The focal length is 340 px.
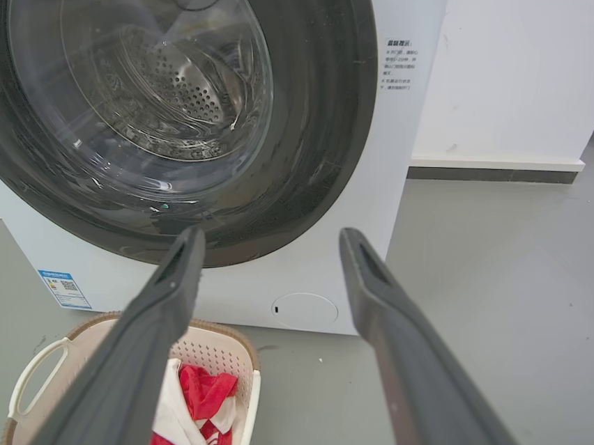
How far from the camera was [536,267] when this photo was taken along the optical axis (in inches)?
32.50

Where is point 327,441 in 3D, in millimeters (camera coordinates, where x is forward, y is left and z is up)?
(536, -46, -338)

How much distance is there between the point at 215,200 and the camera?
0.444 m

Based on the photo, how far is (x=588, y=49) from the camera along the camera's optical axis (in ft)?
2.821

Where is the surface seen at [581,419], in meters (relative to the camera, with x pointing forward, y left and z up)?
(0.566, -0.449, -0.312)

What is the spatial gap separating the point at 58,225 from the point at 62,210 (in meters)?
0.029

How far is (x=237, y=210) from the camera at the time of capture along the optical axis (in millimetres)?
437

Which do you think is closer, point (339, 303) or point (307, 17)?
point (307, 17)

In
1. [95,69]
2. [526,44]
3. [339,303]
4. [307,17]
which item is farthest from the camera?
[526,44]

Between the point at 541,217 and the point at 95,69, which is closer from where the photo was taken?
the point at 95,69

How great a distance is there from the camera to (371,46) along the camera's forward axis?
0.952ft

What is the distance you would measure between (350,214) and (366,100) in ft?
0.581

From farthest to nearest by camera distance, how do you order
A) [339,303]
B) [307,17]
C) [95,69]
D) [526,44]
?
[526,44], [339,303], [95,69], [307,17]

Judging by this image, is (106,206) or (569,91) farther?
(569,91)

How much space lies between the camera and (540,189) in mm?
1079

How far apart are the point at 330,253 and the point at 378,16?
30.7 centimetres

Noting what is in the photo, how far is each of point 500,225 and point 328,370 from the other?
63.2 centimetres

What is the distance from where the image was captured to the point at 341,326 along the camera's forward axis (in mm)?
632

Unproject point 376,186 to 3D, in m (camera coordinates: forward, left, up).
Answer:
(0.433, -0.096, 0.044)

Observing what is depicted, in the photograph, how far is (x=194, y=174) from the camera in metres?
0.465

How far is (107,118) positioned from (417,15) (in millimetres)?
401

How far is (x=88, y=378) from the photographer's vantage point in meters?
0.063

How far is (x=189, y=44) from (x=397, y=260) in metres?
0.654
